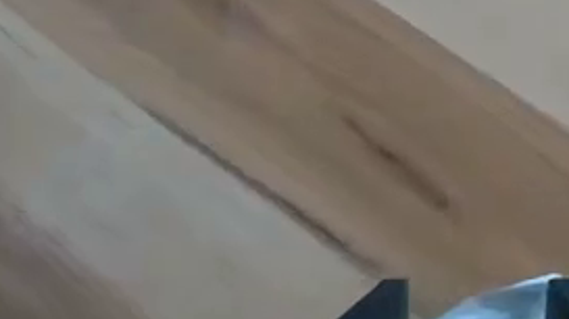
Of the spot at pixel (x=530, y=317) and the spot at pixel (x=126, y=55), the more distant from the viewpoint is the spot at pixel (x=126, y=55).
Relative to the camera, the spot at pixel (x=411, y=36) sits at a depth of 13.4 cm.
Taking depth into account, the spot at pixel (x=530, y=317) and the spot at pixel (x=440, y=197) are 2.7 cm apart.
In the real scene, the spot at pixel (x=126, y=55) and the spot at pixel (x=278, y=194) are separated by 4.2 cm, point to point.
